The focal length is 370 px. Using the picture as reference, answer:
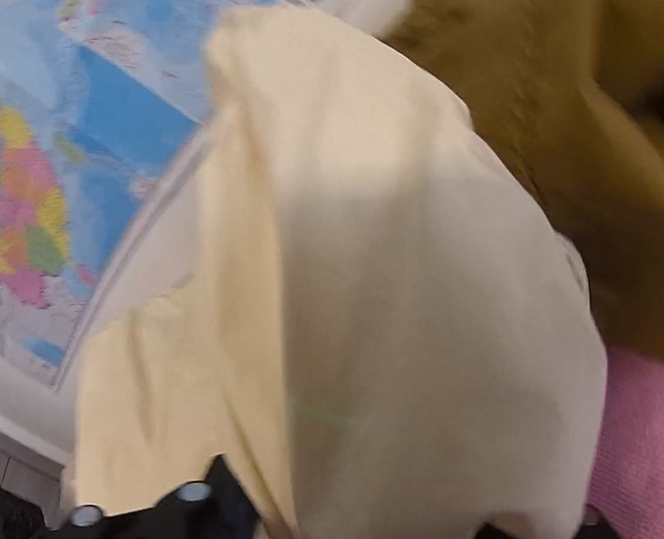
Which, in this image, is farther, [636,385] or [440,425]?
[636,385]

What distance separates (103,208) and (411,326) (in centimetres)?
40.2

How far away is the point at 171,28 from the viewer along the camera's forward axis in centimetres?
26.0

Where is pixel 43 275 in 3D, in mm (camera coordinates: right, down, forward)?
(-412, -9, 416)

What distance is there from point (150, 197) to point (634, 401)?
41.1 centimetres

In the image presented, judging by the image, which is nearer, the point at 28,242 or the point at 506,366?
the point at 506,366

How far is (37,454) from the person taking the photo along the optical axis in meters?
0.99

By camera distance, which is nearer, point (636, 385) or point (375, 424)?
point (375, 424)

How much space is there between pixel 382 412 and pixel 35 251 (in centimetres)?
52.8

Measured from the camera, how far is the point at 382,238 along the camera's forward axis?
0.237ft

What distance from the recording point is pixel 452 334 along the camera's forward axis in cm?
6.4

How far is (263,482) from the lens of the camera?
0.245 feet

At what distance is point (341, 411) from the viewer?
0.07m

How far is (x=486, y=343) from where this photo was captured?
2.43 inches

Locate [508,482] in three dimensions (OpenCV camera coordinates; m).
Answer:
(0.034, 0.039, 0.056)

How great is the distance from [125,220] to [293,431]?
1.240 feet

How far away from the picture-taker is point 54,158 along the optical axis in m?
0.31
